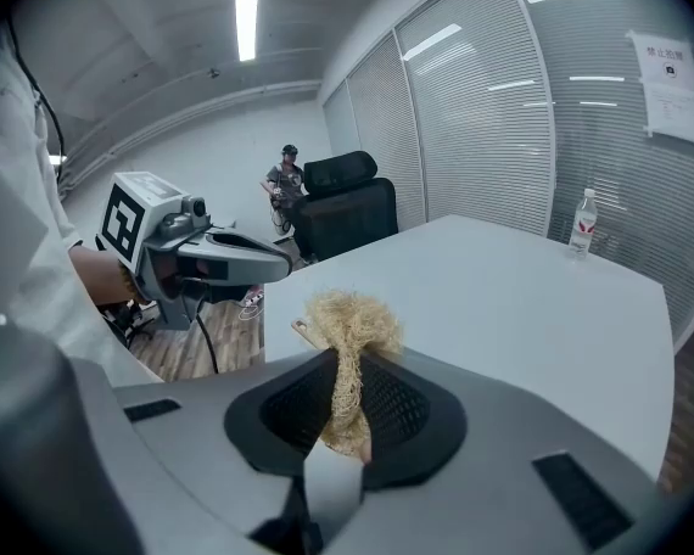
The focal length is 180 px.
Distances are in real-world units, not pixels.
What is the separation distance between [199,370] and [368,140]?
290.0 centimetres

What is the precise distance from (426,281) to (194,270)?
475 millimetres

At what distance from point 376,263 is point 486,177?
1.081 meters

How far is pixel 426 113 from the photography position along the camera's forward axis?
1.069m

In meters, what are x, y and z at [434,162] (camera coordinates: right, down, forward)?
(0.720, -0.945, 1.266)

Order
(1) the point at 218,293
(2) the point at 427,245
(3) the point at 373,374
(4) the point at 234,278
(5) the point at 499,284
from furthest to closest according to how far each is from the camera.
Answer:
(2) the point at 427,245 > (5) the point at 499,284 > (1) the point at 218,293 > (4) the point at 234,278 > (3) the point at 373,374

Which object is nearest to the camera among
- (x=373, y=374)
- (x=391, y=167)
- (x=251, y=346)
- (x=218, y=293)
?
(x=373, y=374)

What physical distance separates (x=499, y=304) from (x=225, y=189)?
3.704 meters

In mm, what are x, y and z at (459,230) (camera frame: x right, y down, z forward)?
(474, -192, 685)

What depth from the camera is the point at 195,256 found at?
0.128 m

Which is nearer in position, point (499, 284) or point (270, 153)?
point (499, 284)

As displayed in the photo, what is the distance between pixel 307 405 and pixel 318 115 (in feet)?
12.915

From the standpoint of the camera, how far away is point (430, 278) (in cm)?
47.3

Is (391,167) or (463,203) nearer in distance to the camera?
(463,203)

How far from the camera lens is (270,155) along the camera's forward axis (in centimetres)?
267.2

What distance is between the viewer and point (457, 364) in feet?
0.860

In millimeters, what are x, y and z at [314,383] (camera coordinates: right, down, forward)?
(-16, 51, 83)

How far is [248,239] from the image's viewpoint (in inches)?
7.26

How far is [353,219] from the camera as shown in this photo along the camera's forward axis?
796mm

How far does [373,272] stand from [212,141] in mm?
3649

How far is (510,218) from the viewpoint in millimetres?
907

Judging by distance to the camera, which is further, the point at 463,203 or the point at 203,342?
the point at 203,342

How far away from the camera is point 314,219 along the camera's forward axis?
0.745 meters
